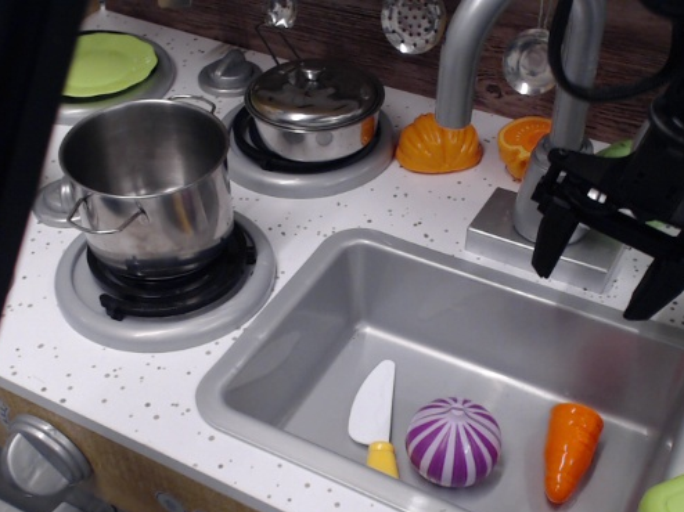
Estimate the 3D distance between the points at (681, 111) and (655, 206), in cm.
5.0
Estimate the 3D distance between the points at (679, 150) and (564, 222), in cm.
7.2
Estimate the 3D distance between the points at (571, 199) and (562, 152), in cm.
2.4
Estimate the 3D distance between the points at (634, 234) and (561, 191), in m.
0.043
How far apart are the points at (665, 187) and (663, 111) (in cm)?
3.6
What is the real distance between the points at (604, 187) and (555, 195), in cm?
2.7
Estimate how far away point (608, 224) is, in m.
0.424
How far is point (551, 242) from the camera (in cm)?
43.4
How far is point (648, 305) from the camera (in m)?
0.437
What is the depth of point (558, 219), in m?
0.422
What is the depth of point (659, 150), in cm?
37.8
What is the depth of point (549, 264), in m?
0.446
